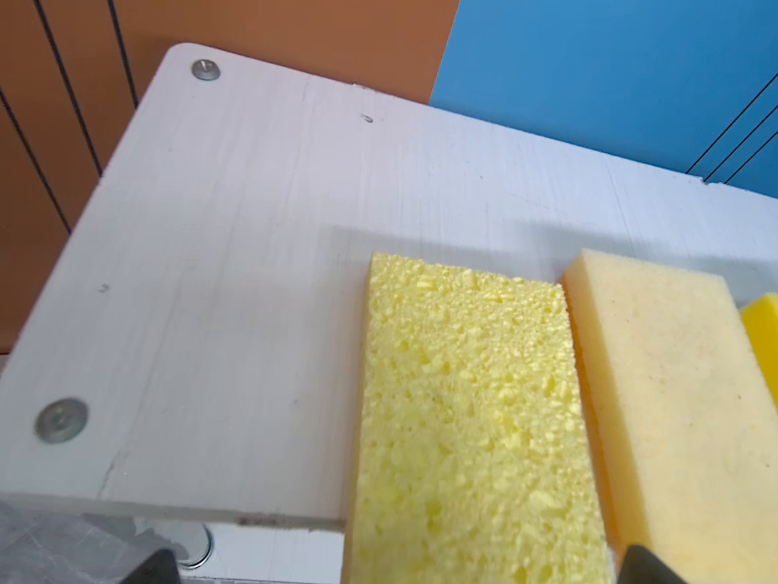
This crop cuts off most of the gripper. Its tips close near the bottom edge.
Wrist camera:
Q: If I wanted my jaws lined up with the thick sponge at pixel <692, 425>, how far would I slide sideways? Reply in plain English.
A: Something like 4.1 inches to the right.
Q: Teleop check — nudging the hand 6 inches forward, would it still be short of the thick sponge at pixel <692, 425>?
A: nope
